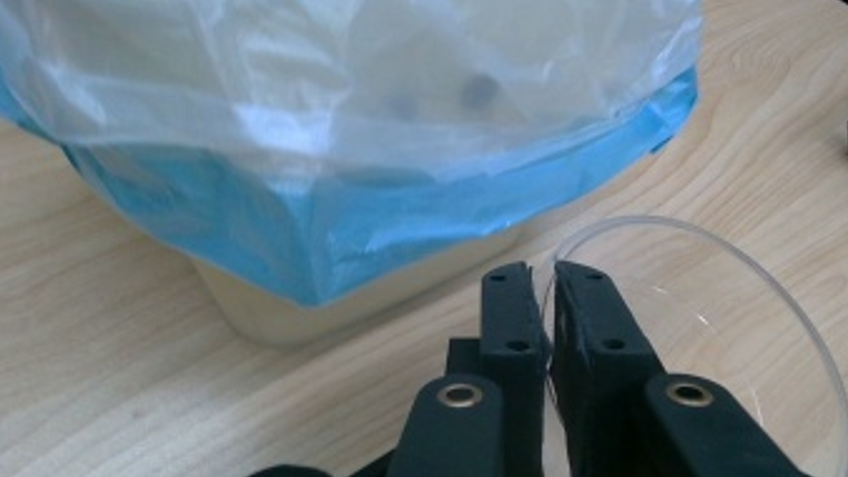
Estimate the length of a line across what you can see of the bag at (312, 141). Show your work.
Real span: about 16.1 cm
Edges: (53, 141), (663, 141)
Span in the image = 663 - 53 = 610 px
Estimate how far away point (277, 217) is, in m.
0.101
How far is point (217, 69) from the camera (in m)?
0.093
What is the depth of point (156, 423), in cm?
18.8
